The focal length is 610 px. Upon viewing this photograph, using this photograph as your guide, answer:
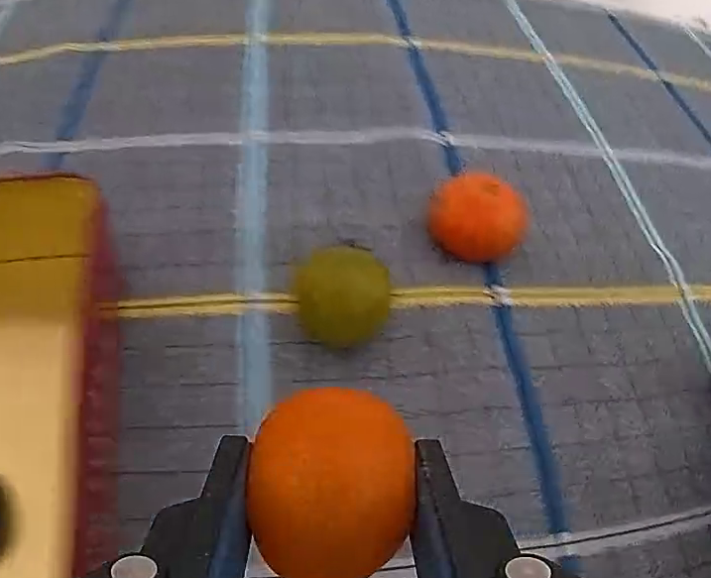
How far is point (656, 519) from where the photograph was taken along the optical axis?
19.8 cm

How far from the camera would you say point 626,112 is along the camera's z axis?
14.66 inches

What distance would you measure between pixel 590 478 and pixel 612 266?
0.371 feet

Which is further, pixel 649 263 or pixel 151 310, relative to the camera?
pixel 649 263

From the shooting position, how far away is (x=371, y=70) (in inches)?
14.18

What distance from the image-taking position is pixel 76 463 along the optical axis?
5.69 inches

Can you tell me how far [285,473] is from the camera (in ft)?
0.33

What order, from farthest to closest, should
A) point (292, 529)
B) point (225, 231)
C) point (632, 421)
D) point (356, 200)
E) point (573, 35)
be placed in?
point (573, 35), point (356, 200), point (225, 231), point (632, 421), point (292, 529)

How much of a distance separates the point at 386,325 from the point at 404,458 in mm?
135

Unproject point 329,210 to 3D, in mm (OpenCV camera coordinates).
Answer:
(-12, -36, 278)

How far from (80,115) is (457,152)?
0.689 feet

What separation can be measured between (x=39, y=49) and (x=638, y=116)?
411 mm

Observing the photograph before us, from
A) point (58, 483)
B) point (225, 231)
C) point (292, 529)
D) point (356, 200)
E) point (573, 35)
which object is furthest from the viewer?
point (573, 35)

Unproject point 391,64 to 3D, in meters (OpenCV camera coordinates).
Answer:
(0.024, -0.142, 0.368)

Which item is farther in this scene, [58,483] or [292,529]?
[58,483]

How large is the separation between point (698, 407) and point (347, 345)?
155 millimetres

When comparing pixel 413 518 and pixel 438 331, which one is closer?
pixel 413 518

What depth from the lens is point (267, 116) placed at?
0.32 metres

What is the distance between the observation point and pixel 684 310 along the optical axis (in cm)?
26.5

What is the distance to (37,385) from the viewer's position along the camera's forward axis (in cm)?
20.5

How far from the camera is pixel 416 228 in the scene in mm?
276

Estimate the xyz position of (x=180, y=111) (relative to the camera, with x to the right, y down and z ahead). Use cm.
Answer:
(-9.6, -9.8, 31.7)

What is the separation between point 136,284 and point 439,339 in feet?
0.41
